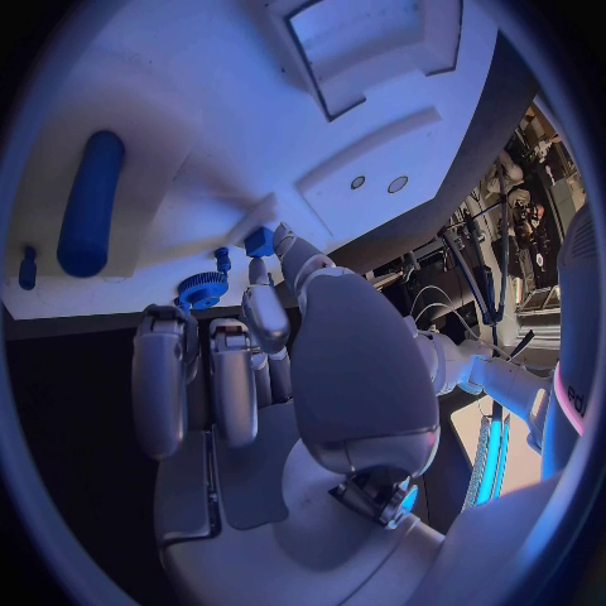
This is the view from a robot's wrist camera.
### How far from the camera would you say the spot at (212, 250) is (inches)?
Roughly 5.5 in.

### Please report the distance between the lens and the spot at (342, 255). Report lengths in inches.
Roughly 12.0 in.

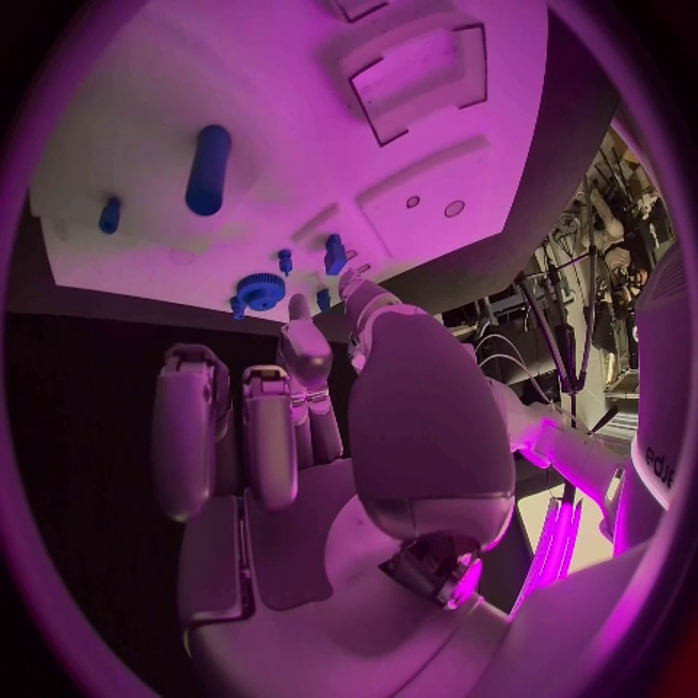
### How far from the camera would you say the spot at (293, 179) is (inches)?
Roughly 4.4 in.

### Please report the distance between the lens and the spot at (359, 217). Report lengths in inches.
Roughly 6.3 in.

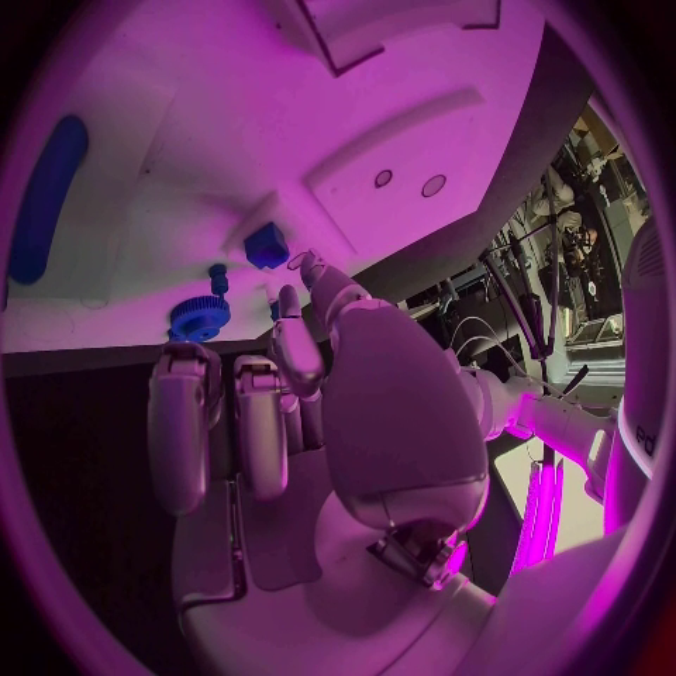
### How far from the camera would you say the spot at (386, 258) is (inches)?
Roughly 9.5 in.

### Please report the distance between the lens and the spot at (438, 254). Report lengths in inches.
Roughly 11.8 in.

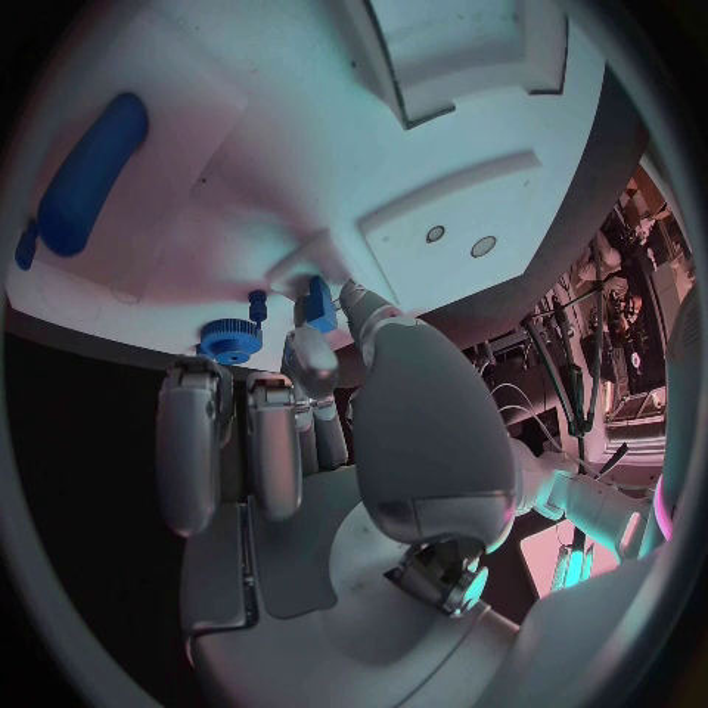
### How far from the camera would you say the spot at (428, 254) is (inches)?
Roughly 4.9 in.

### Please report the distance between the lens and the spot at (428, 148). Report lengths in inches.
Roughly 2.6 in.

